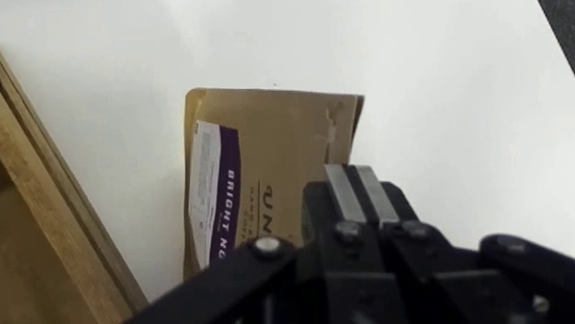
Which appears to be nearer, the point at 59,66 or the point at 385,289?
the point at 385,289

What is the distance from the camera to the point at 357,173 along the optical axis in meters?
0.168

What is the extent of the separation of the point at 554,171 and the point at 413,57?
0.151 metres

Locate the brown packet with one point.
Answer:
(267, 155)

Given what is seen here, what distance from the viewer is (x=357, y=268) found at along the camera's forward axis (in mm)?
111

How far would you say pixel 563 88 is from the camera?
479 mm

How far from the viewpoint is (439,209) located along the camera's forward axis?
1.480 feet

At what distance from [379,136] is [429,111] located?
4.6 centimetres

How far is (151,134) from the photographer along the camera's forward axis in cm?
39.0

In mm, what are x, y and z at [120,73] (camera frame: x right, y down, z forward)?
(-116, -62, 383)

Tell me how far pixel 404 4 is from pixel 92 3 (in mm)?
235

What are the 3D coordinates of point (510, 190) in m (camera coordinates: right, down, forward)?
(0.175, 0.022, 0.467)

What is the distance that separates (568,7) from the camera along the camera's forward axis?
1335 millimetres

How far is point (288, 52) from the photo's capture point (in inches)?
16.40

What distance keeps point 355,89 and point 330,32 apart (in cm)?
4.6

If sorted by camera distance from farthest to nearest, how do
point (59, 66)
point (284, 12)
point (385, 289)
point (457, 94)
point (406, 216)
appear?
point (457, 94) > point (284, 12) > point (59, 66) > point (406, 216) > point (385, 289)

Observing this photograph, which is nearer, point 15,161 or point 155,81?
point 15,161

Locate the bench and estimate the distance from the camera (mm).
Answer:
(445,110), 452 mm

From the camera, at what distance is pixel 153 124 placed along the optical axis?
0.390 meters
